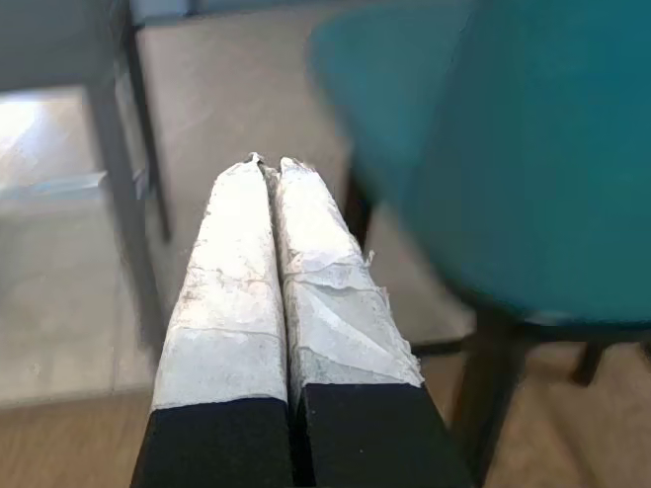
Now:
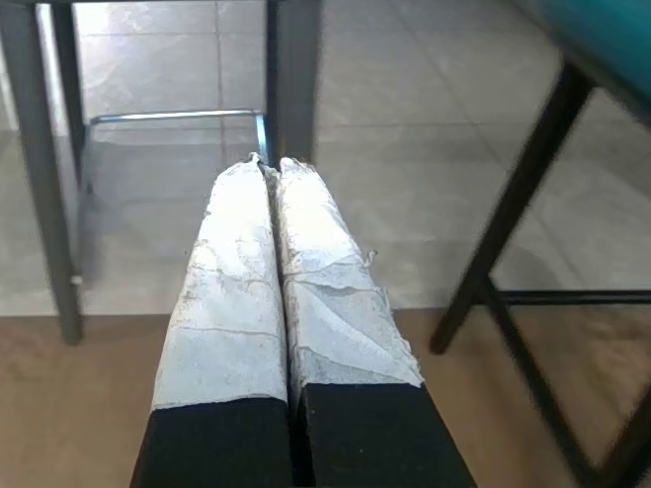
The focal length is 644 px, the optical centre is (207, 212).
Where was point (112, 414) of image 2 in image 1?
out of view
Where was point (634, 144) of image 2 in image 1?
hidden
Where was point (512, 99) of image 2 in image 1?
hidden
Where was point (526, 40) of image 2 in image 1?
hidden
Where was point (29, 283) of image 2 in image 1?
out of view
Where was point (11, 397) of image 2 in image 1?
out of view
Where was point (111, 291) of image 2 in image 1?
out of view
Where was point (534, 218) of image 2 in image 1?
hidden
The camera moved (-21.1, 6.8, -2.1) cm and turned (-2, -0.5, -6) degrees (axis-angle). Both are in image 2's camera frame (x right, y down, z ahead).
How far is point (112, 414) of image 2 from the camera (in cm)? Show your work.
Same point in image 1: out of view, so can't triangulate
Depth by eye ≈ 92.2 cm
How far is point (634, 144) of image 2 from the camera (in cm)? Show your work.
Same point in image 1: hidden, so can't triangulate
Depth by eye ≈ 146.6 cm
